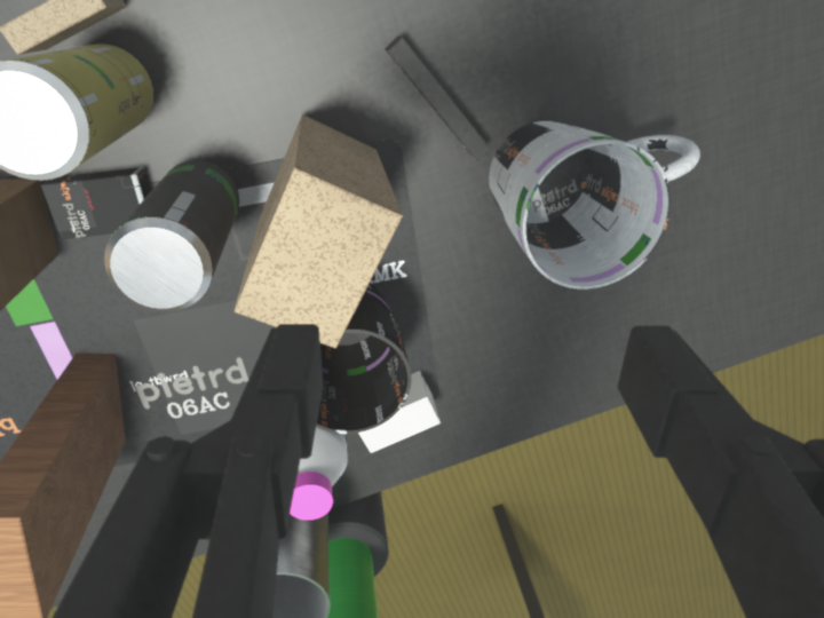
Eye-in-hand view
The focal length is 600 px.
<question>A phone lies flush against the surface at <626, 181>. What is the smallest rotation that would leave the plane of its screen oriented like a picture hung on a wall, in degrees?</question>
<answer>4</answer>
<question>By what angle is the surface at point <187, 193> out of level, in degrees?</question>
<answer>90</answer>
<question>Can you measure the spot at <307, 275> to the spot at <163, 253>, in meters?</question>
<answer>0.08</answer>
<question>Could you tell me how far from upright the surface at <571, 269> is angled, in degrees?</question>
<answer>3</answer>
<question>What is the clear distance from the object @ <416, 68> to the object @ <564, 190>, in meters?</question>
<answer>0.01</answer>
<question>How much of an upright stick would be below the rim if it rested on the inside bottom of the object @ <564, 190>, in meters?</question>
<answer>0.10</answer>
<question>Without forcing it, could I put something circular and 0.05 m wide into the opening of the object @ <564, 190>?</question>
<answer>yep</answer>
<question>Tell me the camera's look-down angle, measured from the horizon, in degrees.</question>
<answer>62</answer>
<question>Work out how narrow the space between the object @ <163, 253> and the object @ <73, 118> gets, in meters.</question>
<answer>0.03</answer>
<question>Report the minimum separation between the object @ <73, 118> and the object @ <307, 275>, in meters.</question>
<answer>0.09</answer>
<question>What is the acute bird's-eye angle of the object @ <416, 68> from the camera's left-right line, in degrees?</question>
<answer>49</answer>
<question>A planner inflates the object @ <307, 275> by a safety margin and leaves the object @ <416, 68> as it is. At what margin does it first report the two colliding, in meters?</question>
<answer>0.05</answer>
